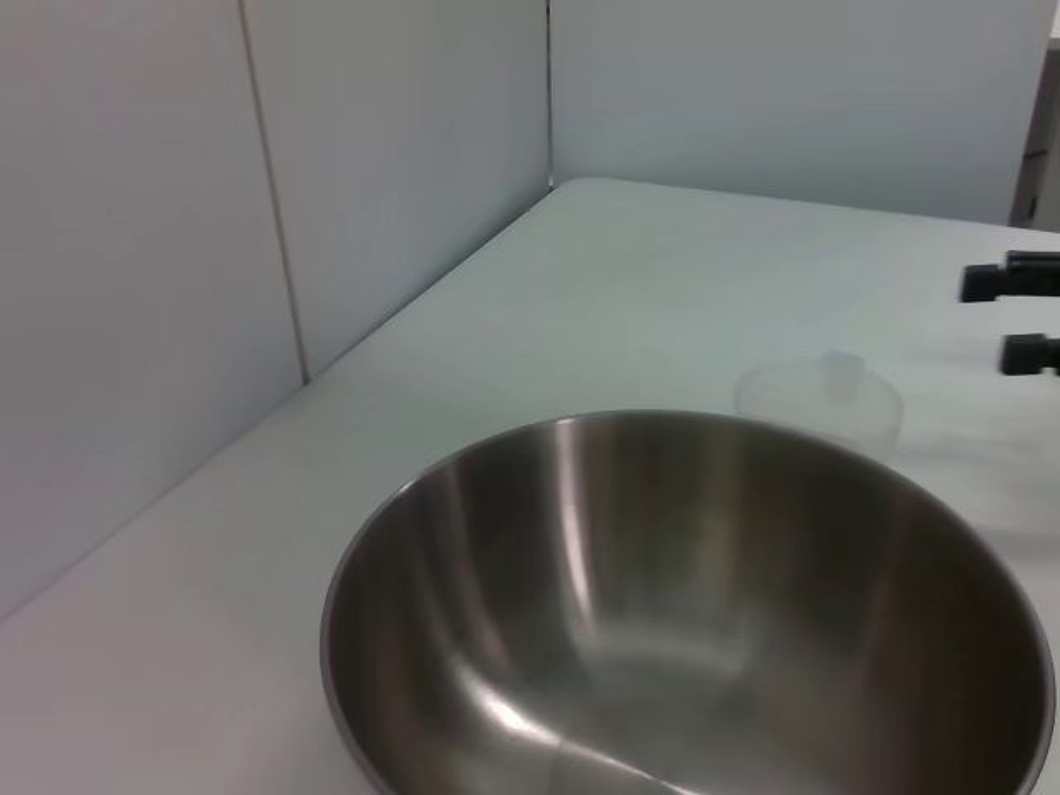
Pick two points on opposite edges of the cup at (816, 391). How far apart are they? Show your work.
True span ≈ 8.9 cm
Edges: (751, 371), (901, 418)
Span in the image = √((901 - 751)² + (418 - 371)²) = 157 px
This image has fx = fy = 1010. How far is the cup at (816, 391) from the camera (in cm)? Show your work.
Depth = focal length × true span / span in the image = 1010 × 8.9 / 157 = 57.3 cm
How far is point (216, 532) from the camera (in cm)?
50.2
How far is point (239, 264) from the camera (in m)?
0.542
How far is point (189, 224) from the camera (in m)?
0.502
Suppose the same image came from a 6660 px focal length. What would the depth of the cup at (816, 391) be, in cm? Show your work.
Depth = focal length × true span / span in the image = 6660 × 8.9 / 157 = 377.5 cm
